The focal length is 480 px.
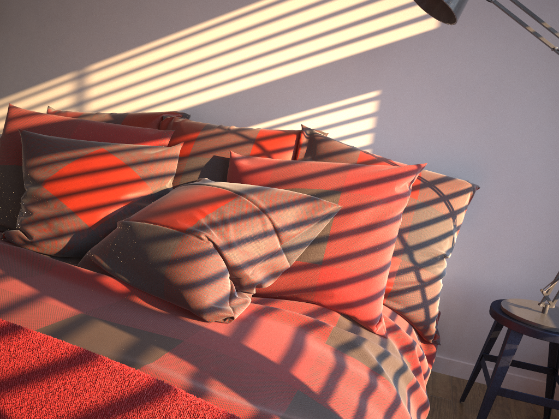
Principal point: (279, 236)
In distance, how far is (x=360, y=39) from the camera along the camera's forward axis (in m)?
2.10

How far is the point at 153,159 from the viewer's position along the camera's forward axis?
6.16 feet

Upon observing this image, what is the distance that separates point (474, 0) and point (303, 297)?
1.41 metres

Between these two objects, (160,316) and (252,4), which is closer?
(160,316)

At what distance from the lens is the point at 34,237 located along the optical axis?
5.23 feet

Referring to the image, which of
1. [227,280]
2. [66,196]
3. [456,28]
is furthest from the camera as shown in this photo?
[456,28]

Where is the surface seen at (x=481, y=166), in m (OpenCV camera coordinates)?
(0.85, -0.30, 2.04)

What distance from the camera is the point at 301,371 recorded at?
1.09 metres

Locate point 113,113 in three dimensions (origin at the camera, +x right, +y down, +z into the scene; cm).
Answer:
(-79, -58, 231)

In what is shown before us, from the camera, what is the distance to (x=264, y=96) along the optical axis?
2.28 metres

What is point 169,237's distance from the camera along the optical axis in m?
1.33

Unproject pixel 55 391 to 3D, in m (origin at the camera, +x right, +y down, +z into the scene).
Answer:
(-0.34, 0.24, 0.73)

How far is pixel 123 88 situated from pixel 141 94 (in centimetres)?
11

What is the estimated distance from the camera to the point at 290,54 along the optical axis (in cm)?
220

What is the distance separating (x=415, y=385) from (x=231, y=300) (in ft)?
1.95

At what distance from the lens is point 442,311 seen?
2196 millimetres

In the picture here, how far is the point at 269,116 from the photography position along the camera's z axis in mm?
2286

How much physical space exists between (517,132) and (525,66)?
10.2 inches

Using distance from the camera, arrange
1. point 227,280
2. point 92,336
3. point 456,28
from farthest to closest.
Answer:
point 456,28 → point 227,280 → point 92,336

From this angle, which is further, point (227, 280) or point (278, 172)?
point (278, 172)

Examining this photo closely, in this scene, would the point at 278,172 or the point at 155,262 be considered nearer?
the point at 155,262

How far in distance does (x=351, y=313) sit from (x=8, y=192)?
140 centimetres

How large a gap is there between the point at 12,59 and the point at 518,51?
2.56 metres
